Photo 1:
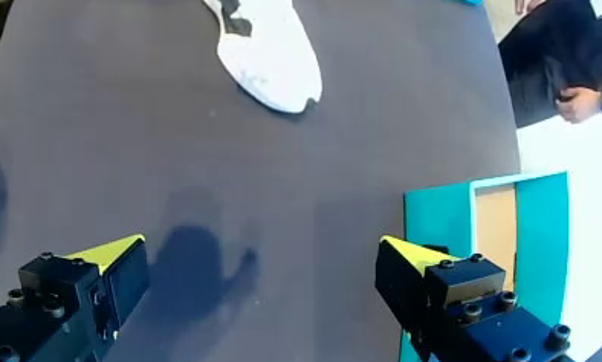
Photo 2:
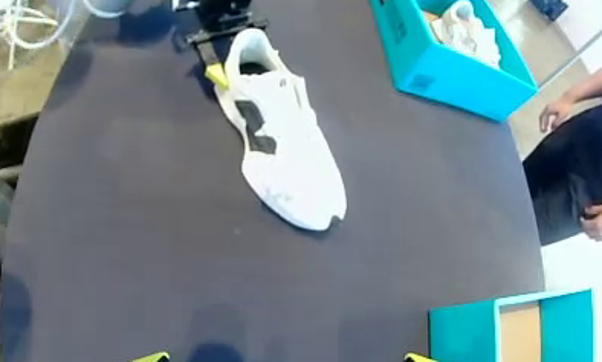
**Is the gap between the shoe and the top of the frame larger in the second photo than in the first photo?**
yes

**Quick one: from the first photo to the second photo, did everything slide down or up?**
down

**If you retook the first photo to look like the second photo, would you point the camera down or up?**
up

